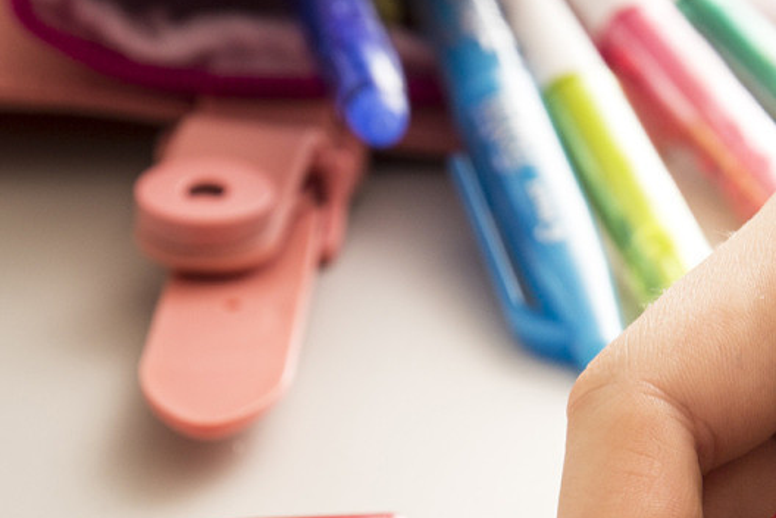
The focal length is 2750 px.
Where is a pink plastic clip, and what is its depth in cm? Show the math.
Position in the image: (238, 252)
Opposite edges: (193, 434), (274, 103)
Span in the image = √((274 - 193)² + (434 - 103)²) = 341 px
Actual span ≈ 4.6 cm
Depth = focal length × actual span / span in the image = 2750 × 4.6 / 341 = 37.1 cm
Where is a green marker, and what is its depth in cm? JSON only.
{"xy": [591, 114], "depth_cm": 38.3}
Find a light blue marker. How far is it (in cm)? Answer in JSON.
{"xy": [507, 155], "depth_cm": 37.8}
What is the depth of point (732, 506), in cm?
31.1
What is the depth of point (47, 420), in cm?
35.6
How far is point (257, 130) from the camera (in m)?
0.399
